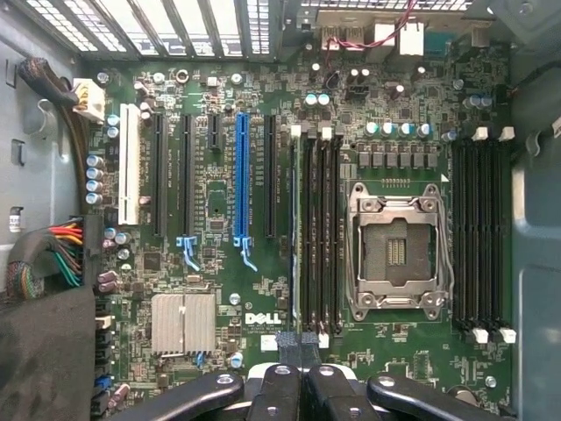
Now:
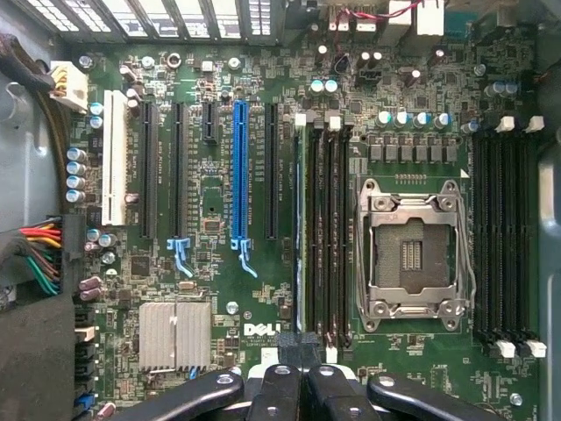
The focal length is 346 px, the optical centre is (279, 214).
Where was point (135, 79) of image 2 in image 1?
[147, 93]
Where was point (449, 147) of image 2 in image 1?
[430, 154]
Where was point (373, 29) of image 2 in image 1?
[361, 48]
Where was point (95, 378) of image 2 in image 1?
[112, 362]
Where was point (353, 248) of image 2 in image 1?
[343, 245]
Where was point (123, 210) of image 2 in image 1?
[136, 211]
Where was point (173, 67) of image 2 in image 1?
[181, 82]
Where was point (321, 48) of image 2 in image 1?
[314, 66]
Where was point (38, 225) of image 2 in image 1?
[63, 225]
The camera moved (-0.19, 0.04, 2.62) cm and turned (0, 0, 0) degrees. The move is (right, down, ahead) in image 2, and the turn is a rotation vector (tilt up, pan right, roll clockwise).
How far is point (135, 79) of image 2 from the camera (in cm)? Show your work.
In image 1: (147, 93)
Lens distortion: small
Without the rotation = (147, 93) rotated by (0, 0, 0) degrees = (147, 93)
Disparity in y = 93 - 79 = 14 px
Pixels from centre = 93 - 214 = -121 px
Depth = (focal length * move down - pixels from centre * move ahead) / disparity = (346 * 0.04 - (-121) * 2.62) / 14 = (13.84 - (-317.02)) / 14 = 330.86 / 14 = 23.6 cm
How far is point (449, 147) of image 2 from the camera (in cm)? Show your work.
In image 1: (430, 154)
Lens distortion: small
Without the rotation = (430, 154) rotated by (0, 0, 0) degrees = (430, 154)
Disparity in x = 430 - 449 = -19 px
Pixels from centre = 430 - 279 = 151 px
Depth = (focal length * move right - pixels from centre * move ahead) / disparity = (346 * (-0.19) - 151 * 2.62) / (-19) = (-65.74 - 395.62) / (-19) = -461.36 / (-19) = 24.3 cm
